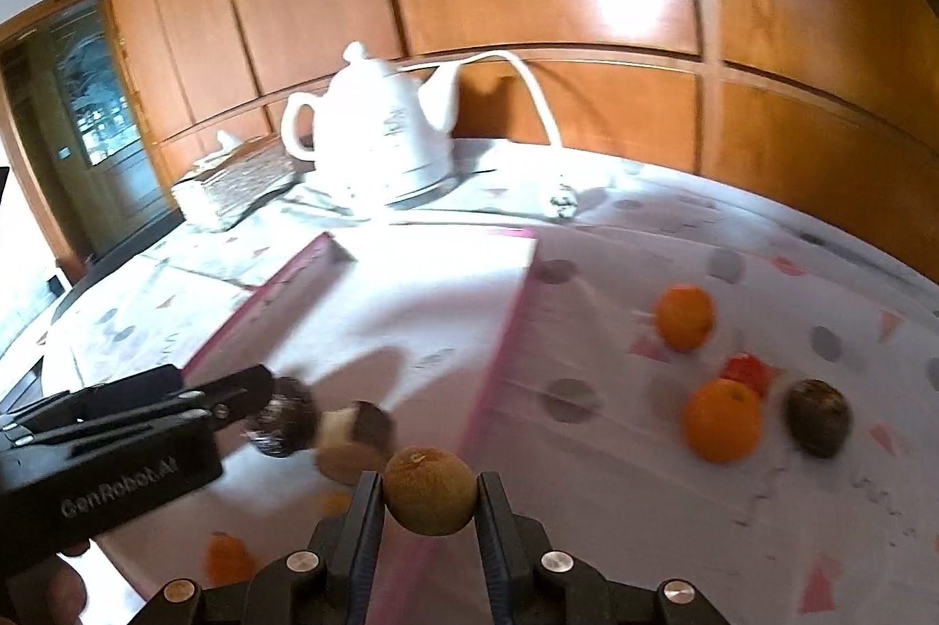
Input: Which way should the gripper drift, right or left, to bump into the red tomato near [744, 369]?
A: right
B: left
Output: A
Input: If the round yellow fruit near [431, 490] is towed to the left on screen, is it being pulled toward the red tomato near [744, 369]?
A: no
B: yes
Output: A
